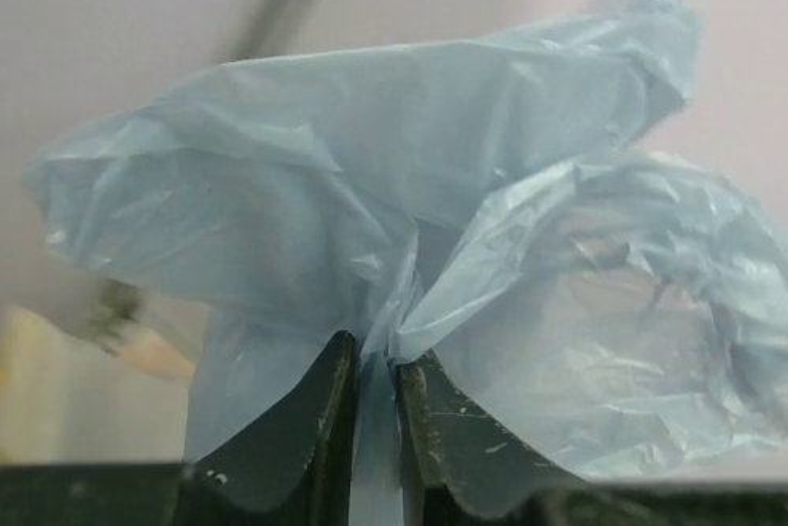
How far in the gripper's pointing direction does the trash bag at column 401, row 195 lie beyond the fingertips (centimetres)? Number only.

1.5

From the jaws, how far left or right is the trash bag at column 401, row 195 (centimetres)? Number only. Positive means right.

+0.5

